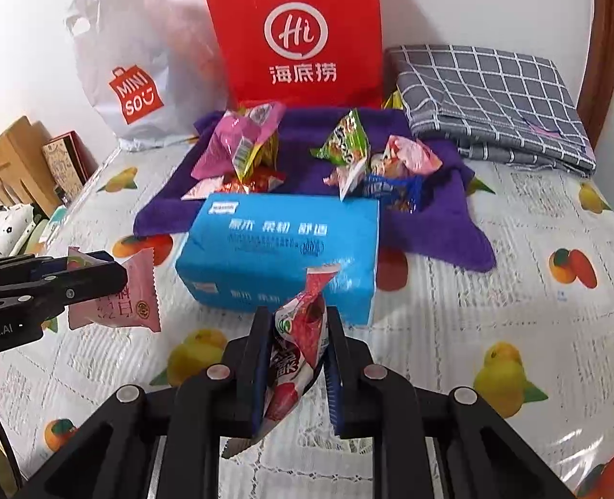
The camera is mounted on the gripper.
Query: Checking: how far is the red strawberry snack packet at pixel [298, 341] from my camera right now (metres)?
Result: I'd estimate 0.101 metres.
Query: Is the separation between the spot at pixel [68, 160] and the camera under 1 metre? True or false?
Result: true
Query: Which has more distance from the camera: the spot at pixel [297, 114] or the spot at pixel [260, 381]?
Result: My answer is the spot at pixel [297, 114].
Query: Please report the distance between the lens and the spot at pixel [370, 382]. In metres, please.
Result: Close to 0.076 metres.
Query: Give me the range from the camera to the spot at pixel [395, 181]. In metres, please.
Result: I'd say 0.285 metres.
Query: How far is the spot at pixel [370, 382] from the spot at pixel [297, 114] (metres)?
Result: Roughly 0.403 metres in a straight line.
